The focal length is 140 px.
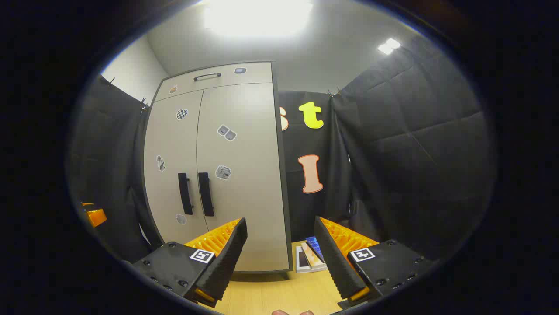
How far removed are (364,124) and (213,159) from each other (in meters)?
0.882

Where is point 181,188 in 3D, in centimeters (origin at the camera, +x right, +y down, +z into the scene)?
(-28.2, 9.1, 32.1)

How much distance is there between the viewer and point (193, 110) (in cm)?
38.4

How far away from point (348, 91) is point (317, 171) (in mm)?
780

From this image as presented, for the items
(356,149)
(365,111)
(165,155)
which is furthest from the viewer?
(356,149)

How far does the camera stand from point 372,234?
2.249ft

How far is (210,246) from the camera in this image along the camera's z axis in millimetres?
79

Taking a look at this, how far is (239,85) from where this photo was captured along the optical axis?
41.2 cm

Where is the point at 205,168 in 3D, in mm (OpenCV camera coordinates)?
(-224, 27, 372)

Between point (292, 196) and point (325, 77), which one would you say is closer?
point (292, 196)

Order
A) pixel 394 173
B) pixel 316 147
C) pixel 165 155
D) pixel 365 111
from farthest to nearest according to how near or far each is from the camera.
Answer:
1. pixel 316 147
2. pixel 365 111
3. pixel 394 173
4. pixel 165 155

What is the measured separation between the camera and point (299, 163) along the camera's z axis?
0.980 meters

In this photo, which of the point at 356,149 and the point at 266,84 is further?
the point at 356,149

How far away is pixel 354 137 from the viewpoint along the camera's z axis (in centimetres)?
88.6

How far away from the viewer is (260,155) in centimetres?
39.4

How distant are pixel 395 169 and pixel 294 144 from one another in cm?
69.7

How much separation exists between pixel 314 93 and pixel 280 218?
1.209m

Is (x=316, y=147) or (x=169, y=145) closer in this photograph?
(x=169, y=145)

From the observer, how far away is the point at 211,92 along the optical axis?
397 millimetres

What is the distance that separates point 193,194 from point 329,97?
53.20 inches

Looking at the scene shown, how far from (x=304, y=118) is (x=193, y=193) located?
96.7 centimetres

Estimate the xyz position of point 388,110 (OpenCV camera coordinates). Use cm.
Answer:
(60.6, -31.9, 56.2)

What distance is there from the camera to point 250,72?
42.5 centimetres
